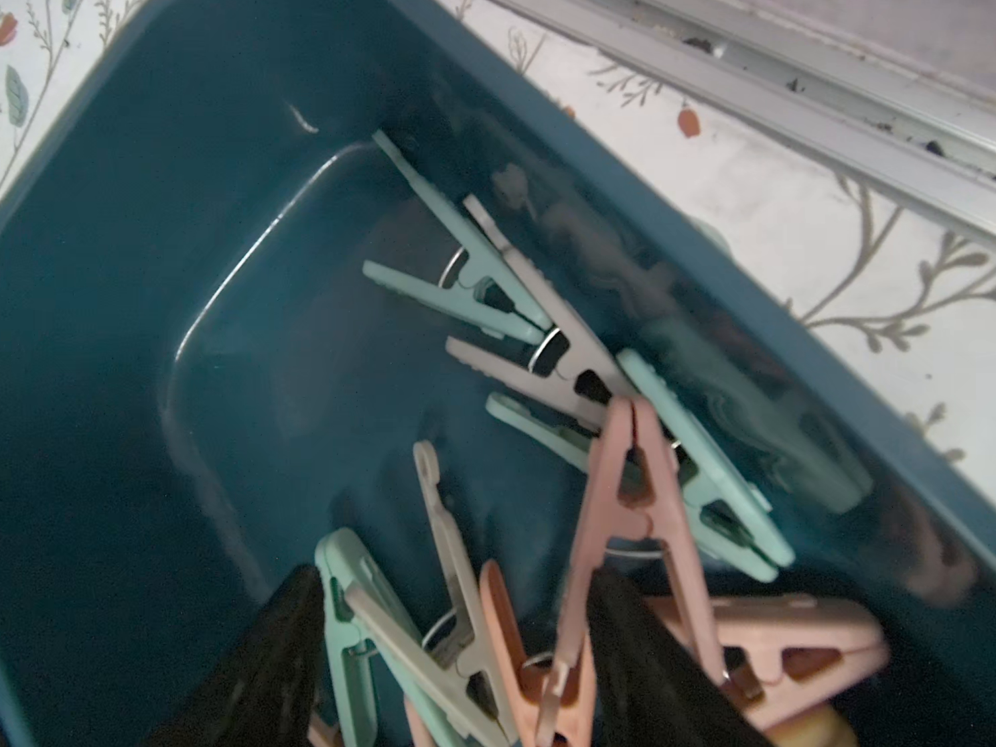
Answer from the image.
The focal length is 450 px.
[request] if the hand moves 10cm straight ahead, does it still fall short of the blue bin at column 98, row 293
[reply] No
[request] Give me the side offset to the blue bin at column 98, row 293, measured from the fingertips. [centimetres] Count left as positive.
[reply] 11
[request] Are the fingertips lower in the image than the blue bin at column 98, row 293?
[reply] Yes
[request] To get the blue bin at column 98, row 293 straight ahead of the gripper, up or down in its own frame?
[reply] up
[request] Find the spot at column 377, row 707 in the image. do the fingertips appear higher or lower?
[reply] Higher
